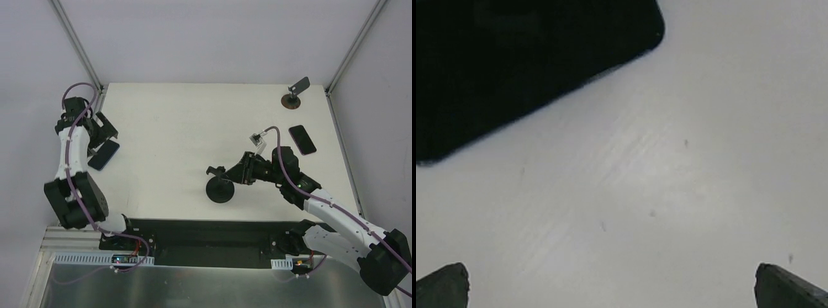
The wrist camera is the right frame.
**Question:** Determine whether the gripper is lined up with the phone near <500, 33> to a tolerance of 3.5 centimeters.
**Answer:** nope

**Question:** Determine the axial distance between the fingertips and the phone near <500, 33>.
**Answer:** 5.1 inches in the pointing direction.

